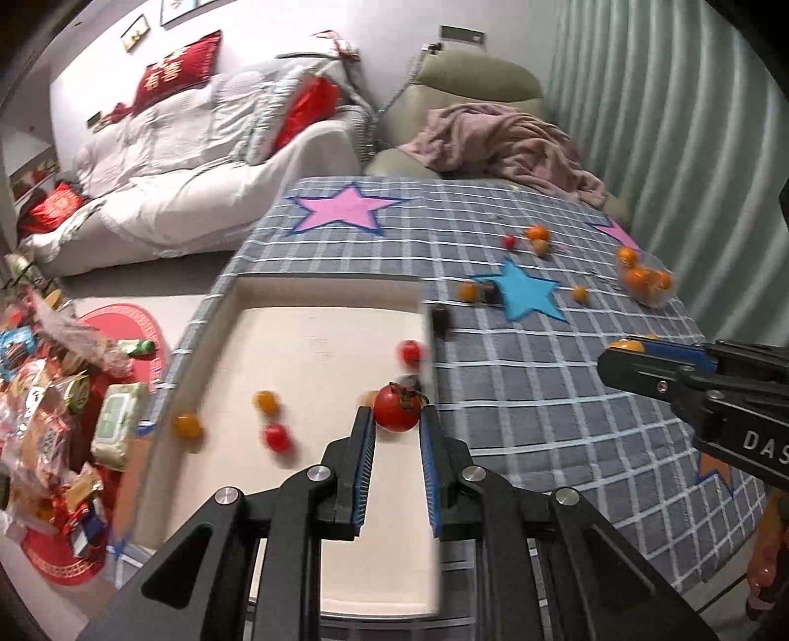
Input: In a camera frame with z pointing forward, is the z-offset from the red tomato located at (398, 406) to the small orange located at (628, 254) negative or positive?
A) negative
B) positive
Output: B) positive
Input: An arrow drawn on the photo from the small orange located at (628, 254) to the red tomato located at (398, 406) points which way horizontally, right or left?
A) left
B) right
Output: A) left
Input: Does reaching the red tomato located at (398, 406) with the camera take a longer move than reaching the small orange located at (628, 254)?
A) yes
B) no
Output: B) no
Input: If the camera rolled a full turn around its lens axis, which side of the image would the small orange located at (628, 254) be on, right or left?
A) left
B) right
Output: B) right
